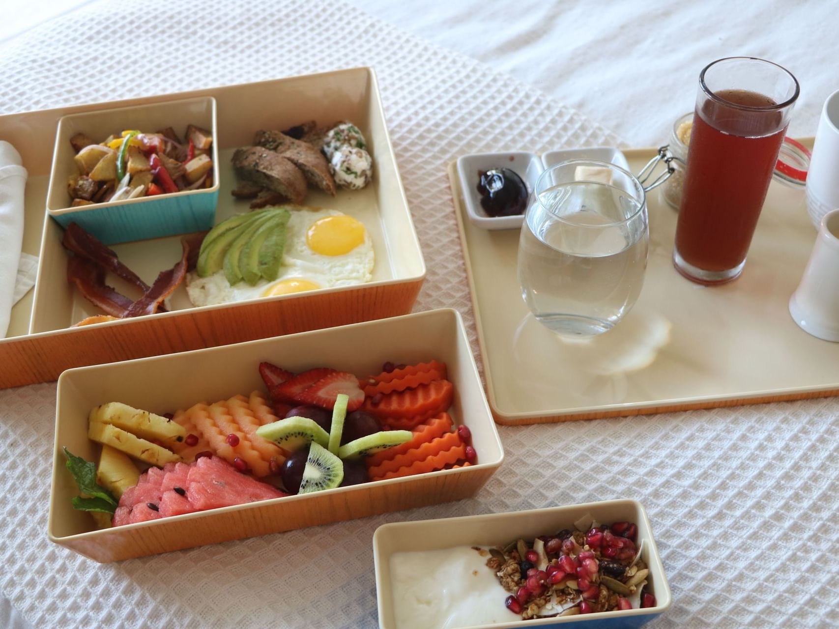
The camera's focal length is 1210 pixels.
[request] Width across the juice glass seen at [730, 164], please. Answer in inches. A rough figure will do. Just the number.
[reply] 2
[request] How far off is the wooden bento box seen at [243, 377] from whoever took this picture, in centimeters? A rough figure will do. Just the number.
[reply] 71
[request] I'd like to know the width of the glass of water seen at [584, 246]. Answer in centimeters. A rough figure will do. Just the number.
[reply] 7
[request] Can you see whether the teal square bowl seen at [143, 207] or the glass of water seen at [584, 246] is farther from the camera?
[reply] teal square bowl
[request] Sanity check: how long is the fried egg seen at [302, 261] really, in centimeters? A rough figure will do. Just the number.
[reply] 13
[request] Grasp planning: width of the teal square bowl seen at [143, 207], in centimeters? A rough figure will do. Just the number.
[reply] 12
